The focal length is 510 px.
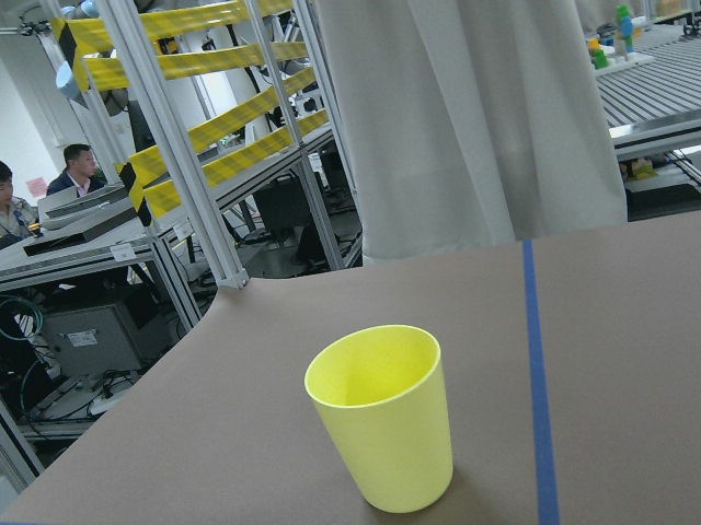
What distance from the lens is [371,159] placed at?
1.188 meters

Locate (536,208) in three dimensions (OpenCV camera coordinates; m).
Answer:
(0.418, -0.127, 1.144)

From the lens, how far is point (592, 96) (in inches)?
38.26

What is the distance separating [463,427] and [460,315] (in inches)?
6.09

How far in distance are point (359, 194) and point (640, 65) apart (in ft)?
3.811

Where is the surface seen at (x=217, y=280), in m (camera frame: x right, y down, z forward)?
(-0.182, 0.022, 0.695)

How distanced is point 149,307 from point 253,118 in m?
0.927

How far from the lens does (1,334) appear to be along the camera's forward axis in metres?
2.191

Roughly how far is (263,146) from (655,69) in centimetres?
148.6

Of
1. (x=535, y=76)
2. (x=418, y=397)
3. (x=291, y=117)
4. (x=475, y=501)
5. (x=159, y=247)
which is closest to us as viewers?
(x=418, y=397)

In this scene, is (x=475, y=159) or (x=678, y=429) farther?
(x=475, y=159)

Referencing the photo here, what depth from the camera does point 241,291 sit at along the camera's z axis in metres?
0.696

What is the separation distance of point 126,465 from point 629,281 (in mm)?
461

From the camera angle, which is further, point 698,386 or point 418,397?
point 698,386

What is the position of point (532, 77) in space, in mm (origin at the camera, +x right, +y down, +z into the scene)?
(365, -376, 1016)

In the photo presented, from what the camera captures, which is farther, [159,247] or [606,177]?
[159,247]

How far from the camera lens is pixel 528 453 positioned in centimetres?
30.9

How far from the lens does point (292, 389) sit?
45.2cm

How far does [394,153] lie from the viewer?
1.191 m

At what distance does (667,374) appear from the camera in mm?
334

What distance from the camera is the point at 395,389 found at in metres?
0.326

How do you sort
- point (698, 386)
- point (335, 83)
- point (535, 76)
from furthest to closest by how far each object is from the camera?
point (335, 83)
point (535, 76)
point (698, 386)

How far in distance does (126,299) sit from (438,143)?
4.914 feet
